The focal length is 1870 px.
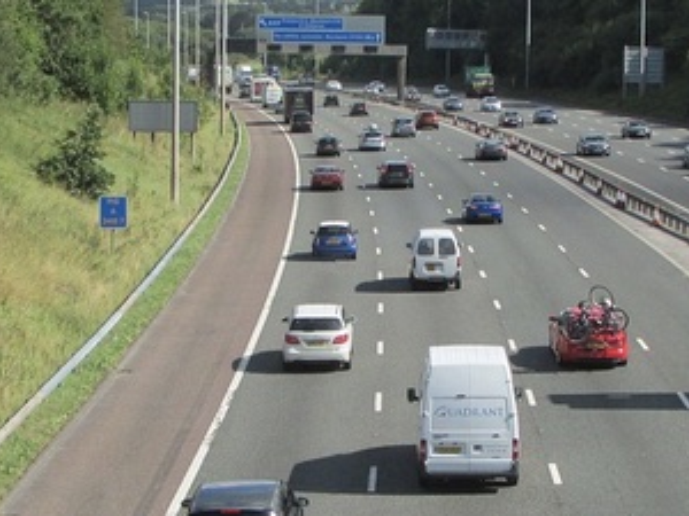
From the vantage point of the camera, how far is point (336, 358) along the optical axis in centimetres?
4202

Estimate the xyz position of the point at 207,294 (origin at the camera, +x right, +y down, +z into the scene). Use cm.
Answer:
(-392, 106, 5416)

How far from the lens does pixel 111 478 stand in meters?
31.0

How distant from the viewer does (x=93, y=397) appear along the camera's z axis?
3820 cm

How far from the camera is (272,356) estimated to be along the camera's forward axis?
4418cm

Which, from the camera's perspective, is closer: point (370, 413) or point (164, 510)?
point (164, 510)

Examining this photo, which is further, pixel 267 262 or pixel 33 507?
pixel 267 262

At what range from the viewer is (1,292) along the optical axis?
48.1 meters

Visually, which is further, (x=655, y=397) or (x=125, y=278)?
(x=125, y=278)

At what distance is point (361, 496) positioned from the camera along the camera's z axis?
29711 mm

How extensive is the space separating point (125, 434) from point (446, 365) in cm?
693

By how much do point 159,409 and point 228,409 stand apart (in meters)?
1.37

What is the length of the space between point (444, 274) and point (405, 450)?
21923 millimetres

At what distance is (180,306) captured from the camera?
51.6 metres

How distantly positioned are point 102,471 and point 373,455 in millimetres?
4765

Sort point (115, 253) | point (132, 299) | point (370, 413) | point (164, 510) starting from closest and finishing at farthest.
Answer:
point (164, 510) → point (370, 413) → point (132, 299) → point (115, 253)

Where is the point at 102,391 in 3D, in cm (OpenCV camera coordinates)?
(-498, 275, 3901)

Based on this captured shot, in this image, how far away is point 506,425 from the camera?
29577mm

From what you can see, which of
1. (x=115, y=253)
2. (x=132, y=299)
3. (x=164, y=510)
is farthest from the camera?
(x=115, y=253)

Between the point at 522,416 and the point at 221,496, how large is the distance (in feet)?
43.1

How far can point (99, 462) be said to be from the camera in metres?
32.3

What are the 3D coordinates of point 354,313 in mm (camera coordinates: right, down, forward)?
(288, 1520, 51606)

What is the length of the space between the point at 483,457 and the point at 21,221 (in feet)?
108
